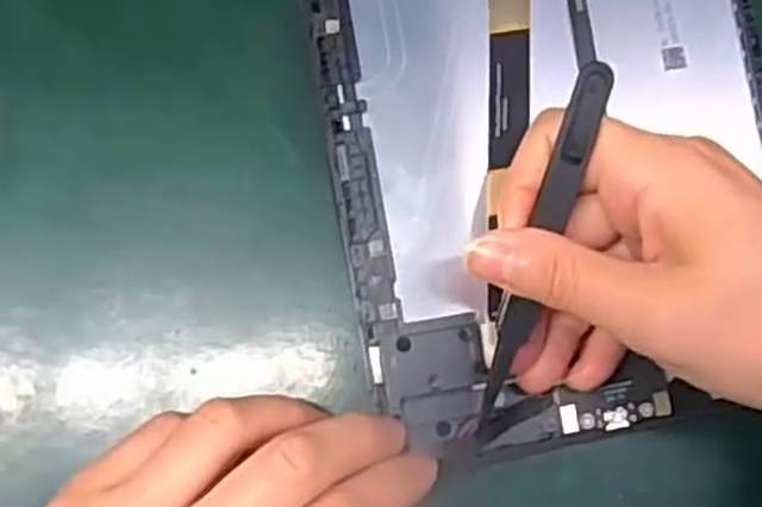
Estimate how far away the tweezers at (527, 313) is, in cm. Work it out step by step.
Edges: (586, 63), (503, 432)
True size across the view ~ 11.1 cm
Apparent size = sqrt((586 - 503)**2 + (432 - 63)**2) = 378 px
Focal length ~ 880 px
Depth = focal length * true size / apparent size = 880 * 11.1 / 378 = 25.8 cm
